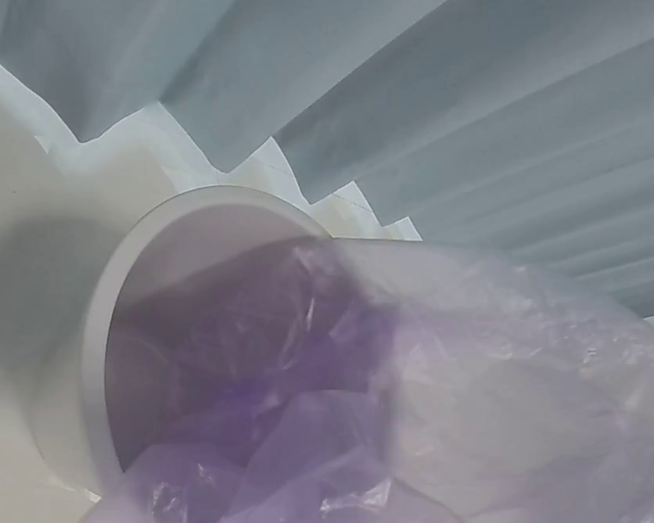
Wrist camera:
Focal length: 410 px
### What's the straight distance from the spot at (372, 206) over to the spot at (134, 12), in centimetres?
55.7 centimetres.

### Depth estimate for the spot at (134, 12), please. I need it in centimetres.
29.2 centimetres.

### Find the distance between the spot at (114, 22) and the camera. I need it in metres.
0.301 metres.

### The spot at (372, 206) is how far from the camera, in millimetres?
791 millimetres.

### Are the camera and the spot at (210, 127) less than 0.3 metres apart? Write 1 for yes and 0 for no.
0

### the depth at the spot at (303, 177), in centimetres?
64.2 centimetres.

